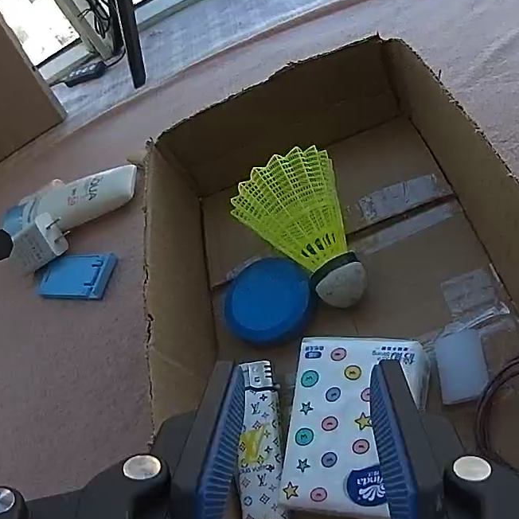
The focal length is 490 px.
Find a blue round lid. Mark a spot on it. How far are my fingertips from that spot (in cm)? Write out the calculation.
Where the fingertips would meet: pixel (309, 383), depth ≈ 12.9 cm
Blue round lid: pixel (267, 306), depth ≈ 25.7 cm
Ahead = object depth − fingertip depth = 25.7 − 12.9 = 12.8 cm
Right of the fingertips ≈ -2.1 cm
Down from the fingertips ≈ -0.6 cm
Straight-line distance = √(ahead² + right² + down²) = √(12.8² + (-2.1)² + (-0.6)²) = 13.0 cm
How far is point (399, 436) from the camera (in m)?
0.09
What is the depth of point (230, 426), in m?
0.10
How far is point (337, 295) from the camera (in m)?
0.24
